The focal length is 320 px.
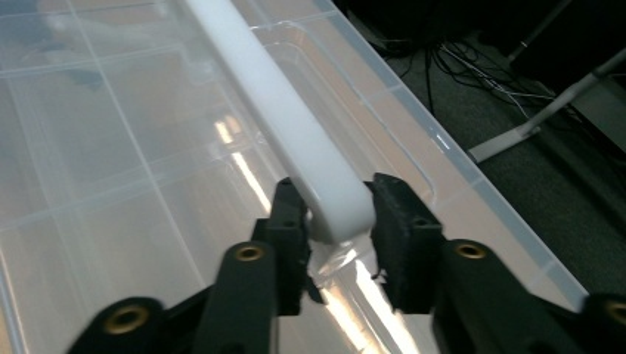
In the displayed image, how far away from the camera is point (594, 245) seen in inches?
50.64

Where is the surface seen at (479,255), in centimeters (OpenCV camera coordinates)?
(3.6, 1.7, 6.9)

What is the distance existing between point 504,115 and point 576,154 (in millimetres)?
394

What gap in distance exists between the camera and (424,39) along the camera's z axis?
4.978 feet

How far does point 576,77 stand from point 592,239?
2.700 feet

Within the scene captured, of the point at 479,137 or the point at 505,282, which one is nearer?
the point at 505,282

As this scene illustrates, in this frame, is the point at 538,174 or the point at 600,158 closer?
the point at 538,174

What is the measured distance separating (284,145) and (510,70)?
2.069 metres

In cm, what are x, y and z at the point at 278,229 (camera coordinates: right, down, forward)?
(-0.8, 1.2, 7.6)

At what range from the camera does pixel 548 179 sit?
1.411m

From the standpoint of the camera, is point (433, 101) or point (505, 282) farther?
point (433, 101)

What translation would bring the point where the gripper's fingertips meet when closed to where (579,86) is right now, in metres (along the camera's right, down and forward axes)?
(1.012, -0.354, 1.105)

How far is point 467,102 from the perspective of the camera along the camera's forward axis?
1537mm

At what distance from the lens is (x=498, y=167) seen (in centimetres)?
137.7

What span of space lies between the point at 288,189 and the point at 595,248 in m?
1.671

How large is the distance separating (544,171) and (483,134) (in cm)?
31.2

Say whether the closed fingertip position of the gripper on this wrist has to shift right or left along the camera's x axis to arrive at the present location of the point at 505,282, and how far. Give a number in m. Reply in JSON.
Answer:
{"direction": "right", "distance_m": 0.028}

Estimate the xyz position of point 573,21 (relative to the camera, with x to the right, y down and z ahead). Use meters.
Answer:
(1.222, -0.729, 1.492)

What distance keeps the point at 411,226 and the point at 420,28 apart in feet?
5.145

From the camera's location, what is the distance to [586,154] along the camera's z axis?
1558 millimetres

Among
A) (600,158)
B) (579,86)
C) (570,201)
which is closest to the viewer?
(579,86)

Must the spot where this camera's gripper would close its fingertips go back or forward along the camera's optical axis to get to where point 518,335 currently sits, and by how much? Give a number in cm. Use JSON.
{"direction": "back", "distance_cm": 6.4}

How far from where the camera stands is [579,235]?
1.295 meters

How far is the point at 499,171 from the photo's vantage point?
1366mm

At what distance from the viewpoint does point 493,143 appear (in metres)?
1.396

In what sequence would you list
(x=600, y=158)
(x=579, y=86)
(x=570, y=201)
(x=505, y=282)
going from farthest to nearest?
(x=600, y=158)
(x=570, y=201)
(x=579, y=86)
(x=505, y=282)

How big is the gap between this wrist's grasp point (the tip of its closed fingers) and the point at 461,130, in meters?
1.492
